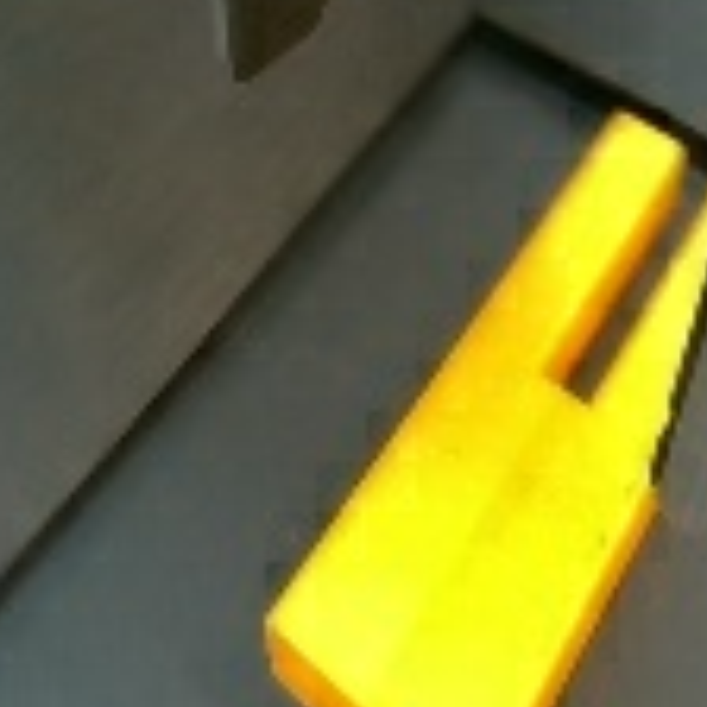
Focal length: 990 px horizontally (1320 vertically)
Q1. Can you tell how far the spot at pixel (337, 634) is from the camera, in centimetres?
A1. 19.8 centimetres.

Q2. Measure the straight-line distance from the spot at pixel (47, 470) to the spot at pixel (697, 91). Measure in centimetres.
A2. 19.5 centimetres.

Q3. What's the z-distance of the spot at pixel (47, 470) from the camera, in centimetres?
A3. 23.0 centimetres.

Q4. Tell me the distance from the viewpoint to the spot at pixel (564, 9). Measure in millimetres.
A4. 304 millimetres.

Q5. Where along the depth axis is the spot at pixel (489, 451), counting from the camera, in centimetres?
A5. 21.9 centimetres.

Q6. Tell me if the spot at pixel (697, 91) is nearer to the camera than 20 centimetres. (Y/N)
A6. N.

